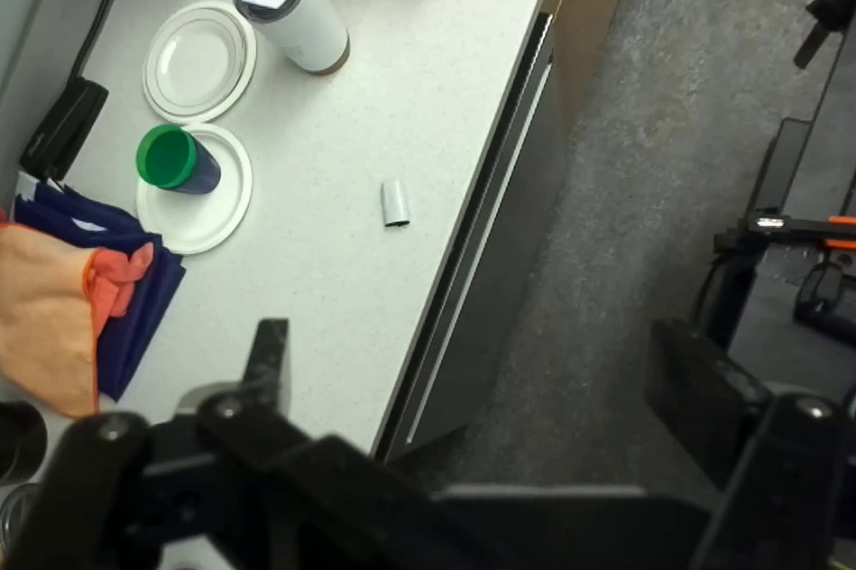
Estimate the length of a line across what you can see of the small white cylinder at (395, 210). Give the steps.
Actual span ≈ 5.5 cm
Edges: (392, 179), (397, 227)
Span in the image = √((397 - 392)² + (227 - 179)²) = 48 px
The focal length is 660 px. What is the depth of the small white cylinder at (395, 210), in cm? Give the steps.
Depth = focal length × actual span / span in the image = 660 × 5.5 / 48 = 75.6 cm
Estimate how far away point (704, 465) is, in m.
0.133
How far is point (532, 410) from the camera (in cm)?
142.6
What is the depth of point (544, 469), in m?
1.398
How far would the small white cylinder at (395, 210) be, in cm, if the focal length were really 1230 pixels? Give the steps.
Depth = focal length × actual span / span in the image = 1230 × 5.5 / 48 = 140.9 cm
